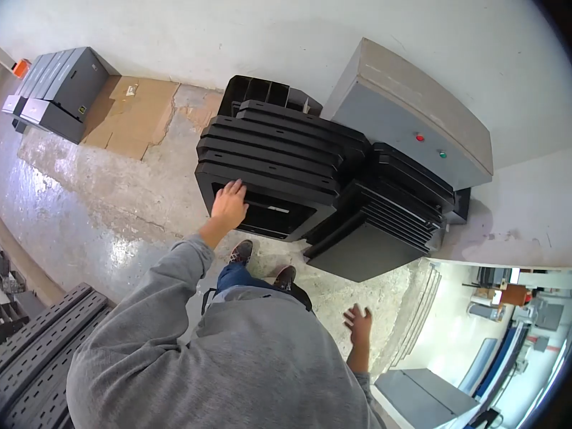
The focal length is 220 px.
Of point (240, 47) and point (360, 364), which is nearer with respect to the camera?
point (360, 364)

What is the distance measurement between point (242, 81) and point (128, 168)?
37.66 inches

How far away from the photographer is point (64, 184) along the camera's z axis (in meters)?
1.07

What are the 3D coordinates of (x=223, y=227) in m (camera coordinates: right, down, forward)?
(-0.146, 0.031, 0.501)

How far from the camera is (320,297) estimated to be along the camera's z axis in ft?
4.62

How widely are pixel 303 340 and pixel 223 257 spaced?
3.503 feet

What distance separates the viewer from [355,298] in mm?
1446

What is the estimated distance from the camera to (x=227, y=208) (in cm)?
53.2

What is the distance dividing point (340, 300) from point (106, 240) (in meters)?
1.67

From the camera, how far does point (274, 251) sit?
1.35m

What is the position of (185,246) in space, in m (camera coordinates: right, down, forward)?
(-0.195, 0.064, 0.400)

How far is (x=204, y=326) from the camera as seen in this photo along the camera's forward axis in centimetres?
35.2

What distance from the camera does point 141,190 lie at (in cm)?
121.1

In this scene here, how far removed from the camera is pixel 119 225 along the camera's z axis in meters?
1.16

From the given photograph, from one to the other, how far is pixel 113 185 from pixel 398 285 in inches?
87.84

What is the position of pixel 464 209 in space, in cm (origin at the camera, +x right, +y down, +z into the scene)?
(129.9, -2.4, 121.2)

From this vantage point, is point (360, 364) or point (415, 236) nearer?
point (360, 364)

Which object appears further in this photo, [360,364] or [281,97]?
[281,97]

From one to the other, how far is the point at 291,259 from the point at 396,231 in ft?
2.23

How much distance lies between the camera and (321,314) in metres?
1.40

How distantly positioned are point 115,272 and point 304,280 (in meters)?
1.29
